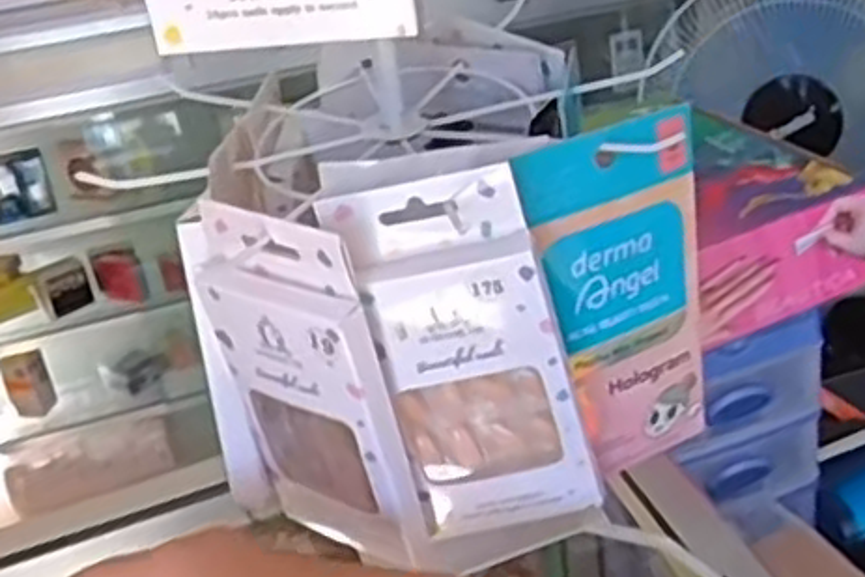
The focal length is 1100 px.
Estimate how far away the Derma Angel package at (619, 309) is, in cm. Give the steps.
Edges: (596, 129), (685, 440)
Actual size ~ 12.2 cm
Size in pixels = sqrt((685 - 596)**2 + (440 - 129)**2) = 323 px
Depth = focal length * actual size / size in pixels = 1100 * 12.2 / 323 = 41.5 cm
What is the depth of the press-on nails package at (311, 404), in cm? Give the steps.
Edges: (251, 212), (363, 551)
Actual size ~ 12.7 cm
Size in pixels = sqrt((363 - 251)**2 + (551 - 212)**2) = 357 px
Depth = focal length * actual size / size in pixels = 1100 * 12.7 / 357 = 39.1 cm
